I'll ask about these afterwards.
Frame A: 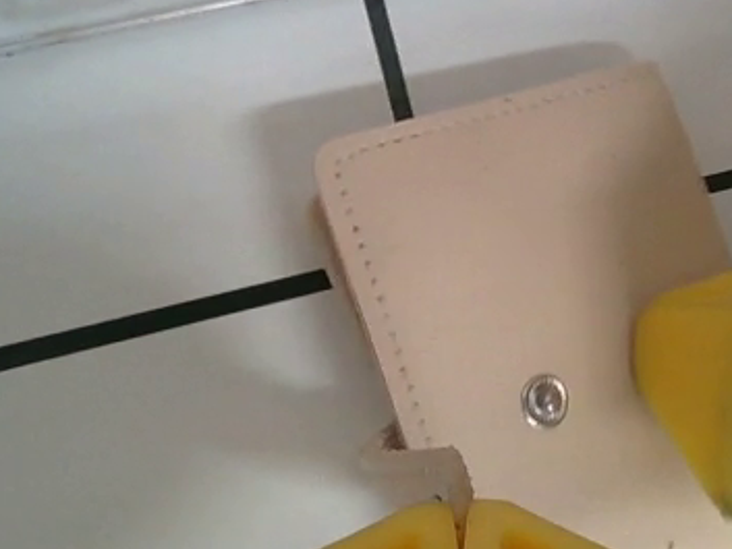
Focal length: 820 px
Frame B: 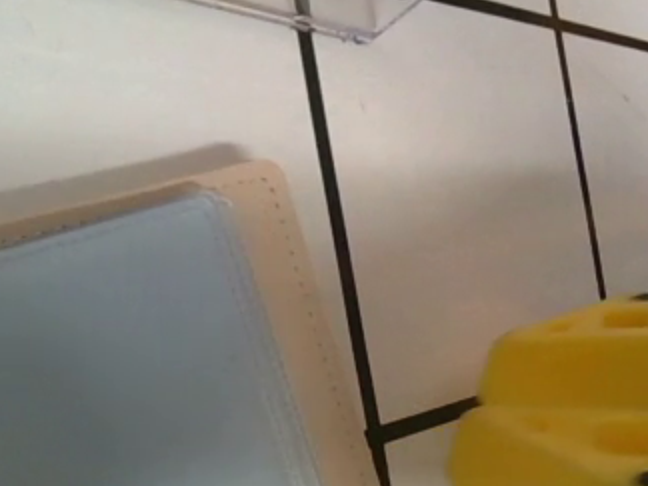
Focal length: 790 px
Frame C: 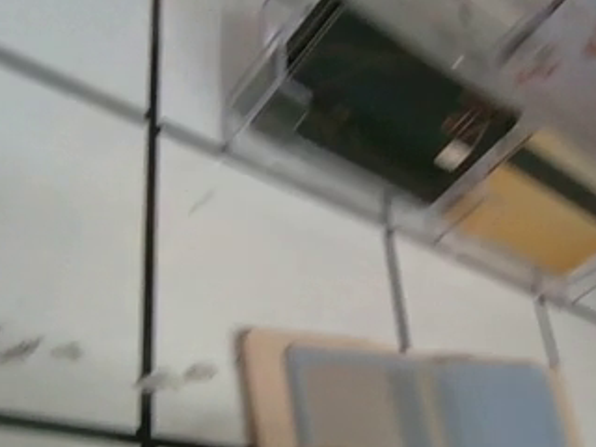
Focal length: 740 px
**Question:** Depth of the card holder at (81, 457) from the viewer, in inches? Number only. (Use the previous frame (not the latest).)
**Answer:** 4.5

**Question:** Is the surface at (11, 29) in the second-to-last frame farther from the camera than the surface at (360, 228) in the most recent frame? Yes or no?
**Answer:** no

